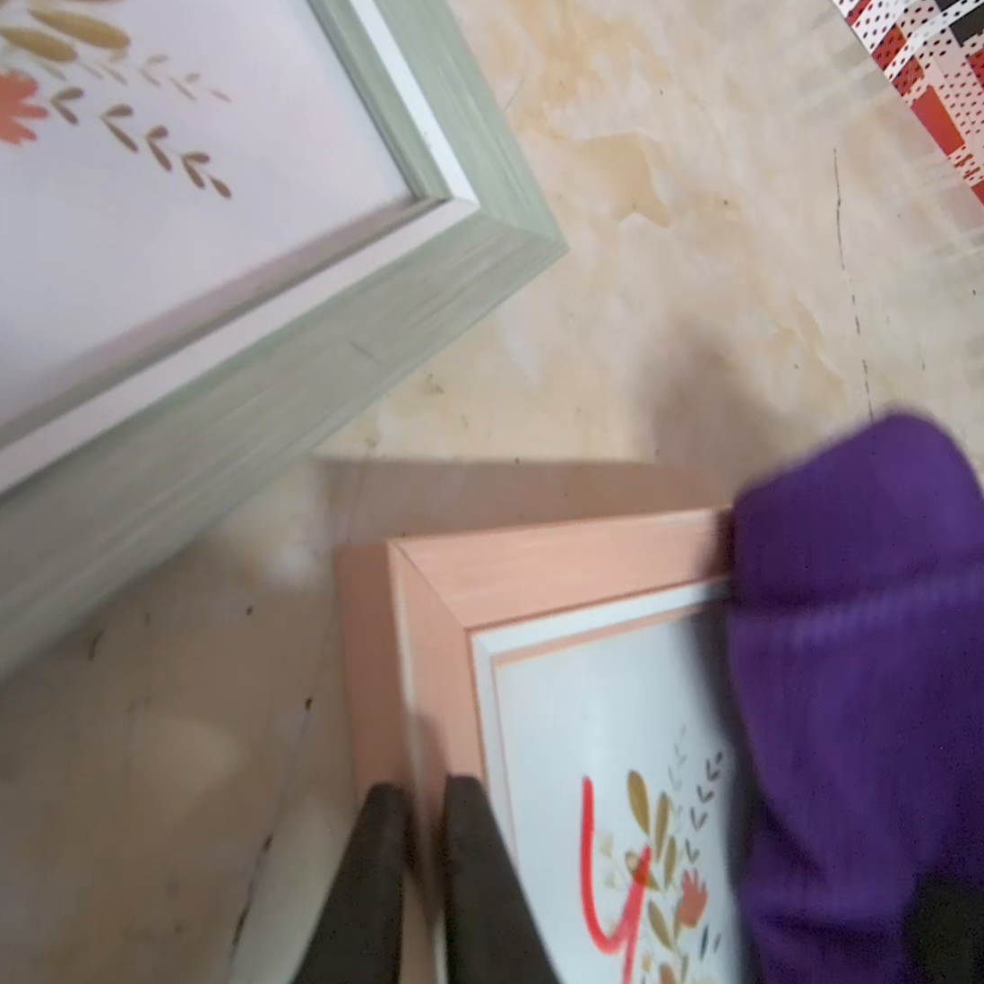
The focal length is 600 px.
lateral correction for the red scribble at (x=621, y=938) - right
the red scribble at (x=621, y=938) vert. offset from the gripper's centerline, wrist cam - down by 51 mm
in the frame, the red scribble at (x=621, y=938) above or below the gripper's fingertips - below
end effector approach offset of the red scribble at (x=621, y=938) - 9 mm
